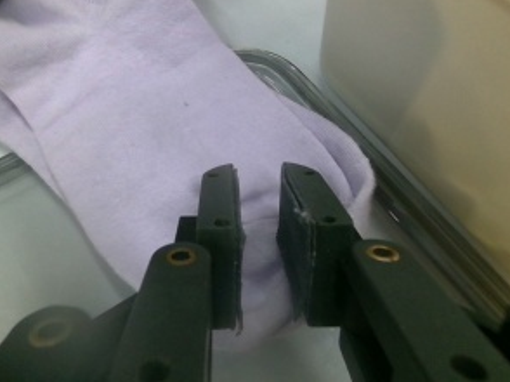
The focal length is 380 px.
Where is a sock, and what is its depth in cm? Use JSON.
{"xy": [179, 129], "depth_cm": 12.3}
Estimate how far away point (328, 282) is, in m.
0.07
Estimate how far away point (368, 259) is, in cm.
6.6
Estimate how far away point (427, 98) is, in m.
0.11
